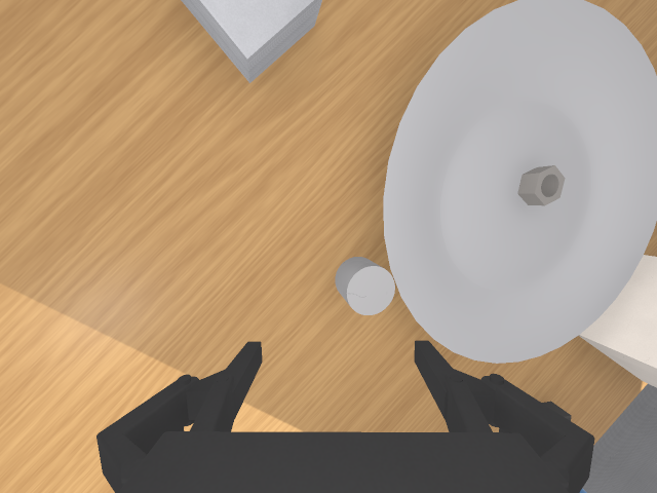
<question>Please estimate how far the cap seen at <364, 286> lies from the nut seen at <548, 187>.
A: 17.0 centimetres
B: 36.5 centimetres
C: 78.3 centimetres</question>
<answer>A</answer>
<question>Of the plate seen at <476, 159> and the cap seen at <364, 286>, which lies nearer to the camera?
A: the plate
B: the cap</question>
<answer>B</answer>
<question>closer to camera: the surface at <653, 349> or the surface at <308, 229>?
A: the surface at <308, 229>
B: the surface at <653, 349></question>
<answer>A</answer>
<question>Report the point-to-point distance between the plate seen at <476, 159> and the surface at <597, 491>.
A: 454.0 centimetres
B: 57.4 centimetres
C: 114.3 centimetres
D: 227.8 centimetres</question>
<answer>B</answer>
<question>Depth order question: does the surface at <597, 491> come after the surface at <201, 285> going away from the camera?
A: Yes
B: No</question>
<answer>A</answer>
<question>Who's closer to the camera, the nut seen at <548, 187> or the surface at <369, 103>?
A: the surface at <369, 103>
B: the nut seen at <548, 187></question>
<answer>A</answer>
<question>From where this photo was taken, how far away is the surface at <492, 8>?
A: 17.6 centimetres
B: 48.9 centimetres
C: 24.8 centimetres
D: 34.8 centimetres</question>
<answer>A</answer>
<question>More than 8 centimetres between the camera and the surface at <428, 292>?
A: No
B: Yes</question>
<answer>B</answer>
